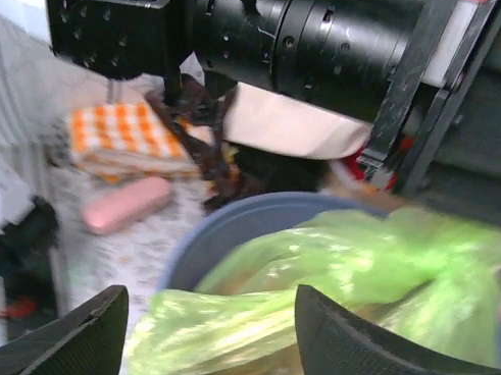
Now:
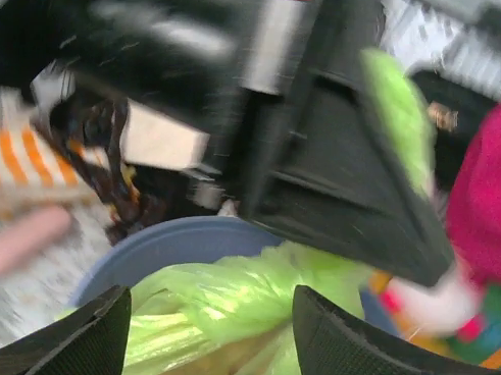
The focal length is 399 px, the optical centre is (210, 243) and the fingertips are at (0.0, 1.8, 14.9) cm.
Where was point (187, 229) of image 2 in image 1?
[279, 205]
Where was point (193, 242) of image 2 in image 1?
[283, 216]
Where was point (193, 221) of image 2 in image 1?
[285, 196]
